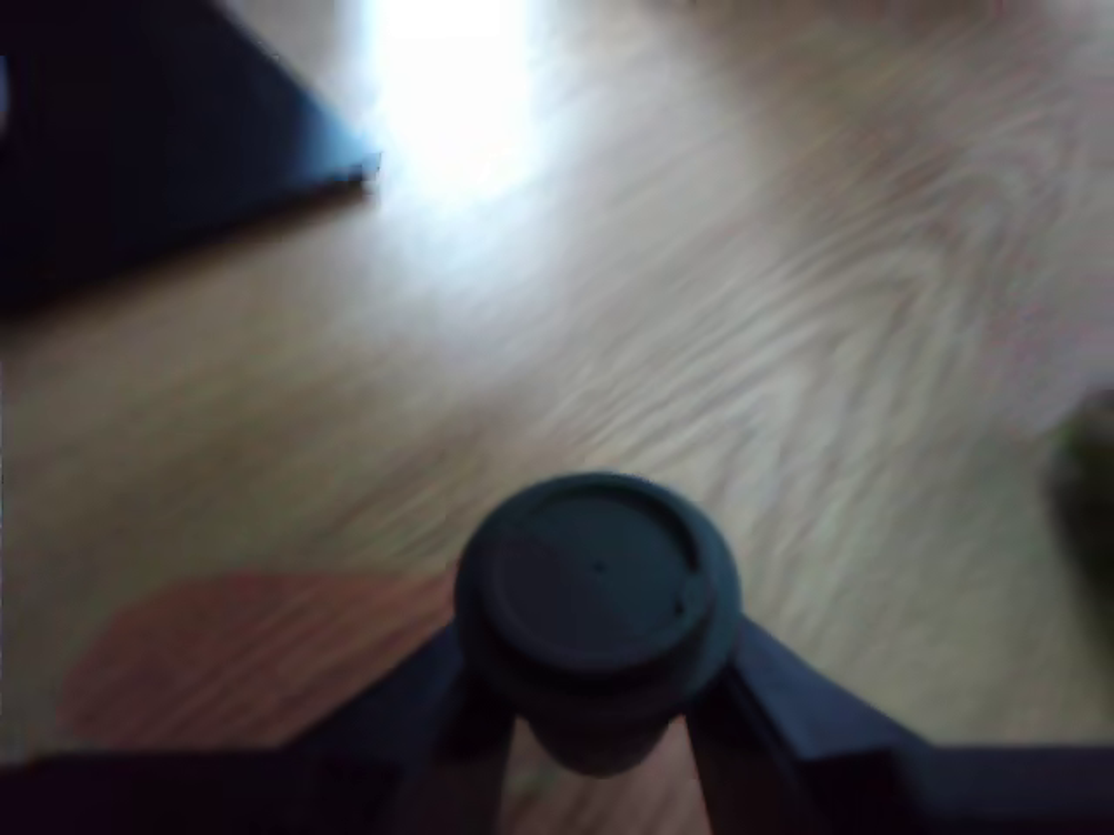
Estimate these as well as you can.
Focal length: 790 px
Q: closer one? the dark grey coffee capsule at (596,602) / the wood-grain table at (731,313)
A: The dark grey coffee capsule.
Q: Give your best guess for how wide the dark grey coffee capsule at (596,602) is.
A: About 3.0 cm.
